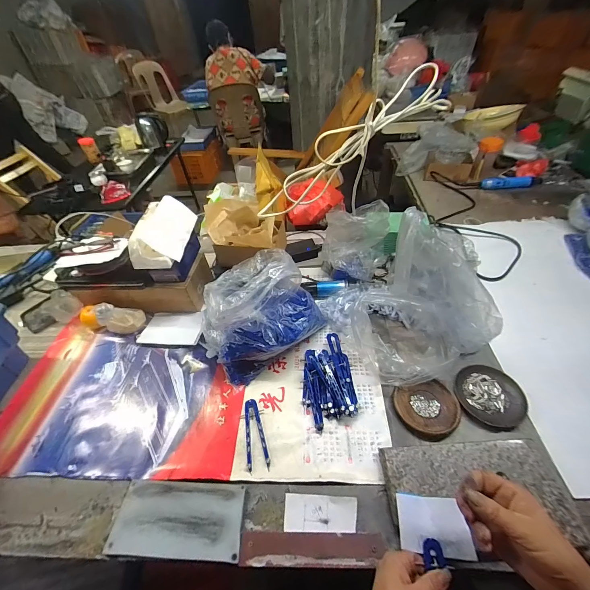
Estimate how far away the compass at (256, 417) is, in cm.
52.4
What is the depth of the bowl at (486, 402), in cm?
52.1
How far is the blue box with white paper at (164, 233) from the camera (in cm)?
67.7
